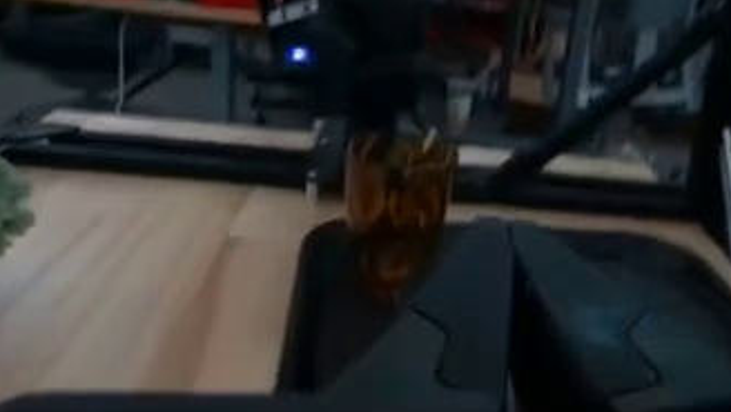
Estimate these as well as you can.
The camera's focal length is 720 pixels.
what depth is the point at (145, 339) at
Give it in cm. 50.7cm
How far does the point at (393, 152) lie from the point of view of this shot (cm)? 55.6cm
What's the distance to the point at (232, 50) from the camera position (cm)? 246.9cm
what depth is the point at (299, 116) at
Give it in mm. 3520mm
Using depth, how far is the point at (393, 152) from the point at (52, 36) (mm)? 2740mm
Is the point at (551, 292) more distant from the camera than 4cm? yep
